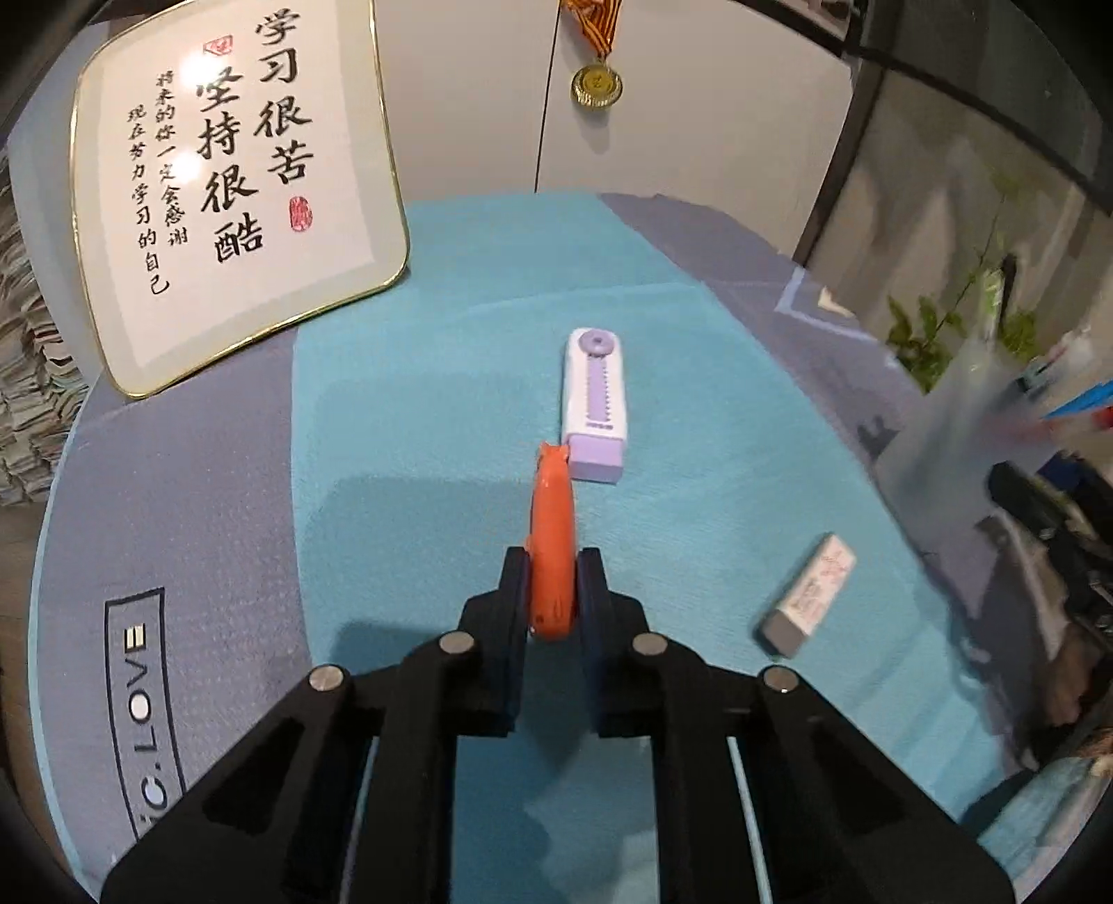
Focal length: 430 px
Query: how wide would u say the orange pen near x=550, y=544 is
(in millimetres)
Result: 15 millimetres.
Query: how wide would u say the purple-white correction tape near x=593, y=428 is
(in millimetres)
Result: 24 millimetres.
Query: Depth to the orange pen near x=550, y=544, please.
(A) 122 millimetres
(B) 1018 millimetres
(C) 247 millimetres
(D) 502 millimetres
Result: A
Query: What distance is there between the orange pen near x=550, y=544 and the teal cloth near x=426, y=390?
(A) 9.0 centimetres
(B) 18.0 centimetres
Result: A
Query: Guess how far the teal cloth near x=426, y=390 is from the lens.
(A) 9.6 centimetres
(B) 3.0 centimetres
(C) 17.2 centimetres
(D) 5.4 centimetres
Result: C
